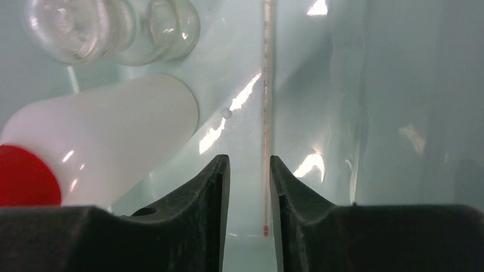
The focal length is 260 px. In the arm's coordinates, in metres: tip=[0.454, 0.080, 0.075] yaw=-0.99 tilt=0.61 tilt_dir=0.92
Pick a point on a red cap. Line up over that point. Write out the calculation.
Red cap: at (29, 185)
Spot straight below the gripper: (267, 132)
Error right in the image ≈ -0.062 m
Error up in the image ≈ 0.015 m (measured in the arm's xy plane; from this camera angle, the point appears below the landing spot)
Image right, in the arm's axes = (cos(yaw), sin(yaw)) = (cos(-0.99), sin(-0.99)) = (0.549, -0.836)
Image up, in the arm's axes = (-sin(yaw), cos(yaw)) = (0.836, 0.549)
Move = error right * image right + error up * image up = -0.062 * (0.549, -0.836) + 0.015 * (0.836, 0.549) = (-0.021, 0.060) m
Goal = tip + move = (0.454, 0.080) + (-0.021, 0.060) = (0.433, 0.140) m
Distance to move = sqrt((-0.021)^2 + 0.060^2) = 0.064 m
Lined up already (within 0.02 m)? 0.064 >= 0.02, so no
